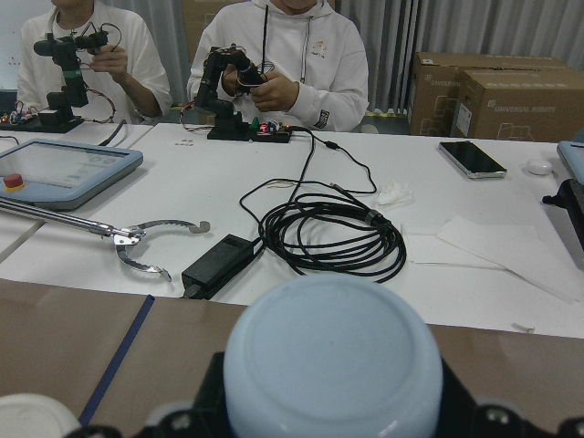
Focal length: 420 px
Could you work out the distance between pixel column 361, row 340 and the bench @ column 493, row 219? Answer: Straight line: 68.3 cm.
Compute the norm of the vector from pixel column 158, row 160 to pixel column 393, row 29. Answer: Close to 250.6 cm.
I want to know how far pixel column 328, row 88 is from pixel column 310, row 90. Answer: I'd say 13.4 cm.
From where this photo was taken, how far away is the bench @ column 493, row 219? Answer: Roughly 72.1 cm.
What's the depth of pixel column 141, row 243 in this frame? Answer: Its depth is about 67.0 cm.
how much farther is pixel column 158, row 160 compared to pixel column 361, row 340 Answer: It's 80.1 cm farther away.
